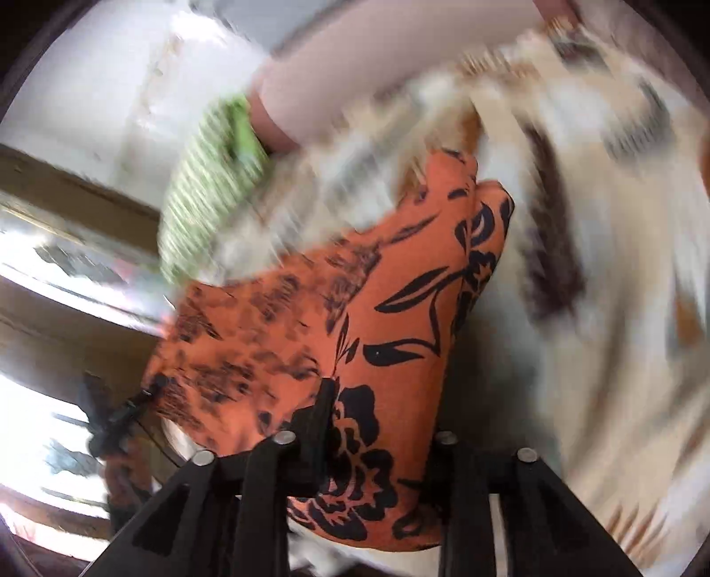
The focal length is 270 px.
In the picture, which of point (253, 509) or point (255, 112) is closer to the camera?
point (253, 509)

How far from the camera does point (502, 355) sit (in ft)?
0.525

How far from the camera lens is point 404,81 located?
36.5 centimetres

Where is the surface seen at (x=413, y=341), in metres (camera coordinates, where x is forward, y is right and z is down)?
(0.081, 0.017, 0.009)

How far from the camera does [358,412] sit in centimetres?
7.9

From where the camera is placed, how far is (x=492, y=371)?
16.2 cm

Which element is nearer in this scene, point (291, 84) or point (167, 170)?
point (291, 84)

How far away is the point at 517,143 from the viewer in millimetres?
193

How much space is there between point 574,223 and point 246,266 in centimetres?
49.1

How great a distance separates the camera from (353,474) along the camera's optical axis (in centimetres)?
7.3

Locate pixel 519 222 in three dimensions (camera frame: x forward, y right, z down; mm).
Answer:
(178, 126, -69)

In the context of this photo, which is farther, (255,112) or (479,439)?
(255,112)

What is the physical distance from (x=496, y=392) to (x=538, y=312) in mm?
60

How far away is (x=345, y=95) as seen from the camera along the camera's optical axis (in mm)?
411

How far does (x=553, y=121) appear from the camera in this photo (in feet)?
0.542

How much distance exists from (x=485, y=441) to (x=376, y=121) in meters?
0.448

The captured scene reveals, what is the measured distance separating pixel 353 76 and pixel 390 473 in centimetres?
58.0
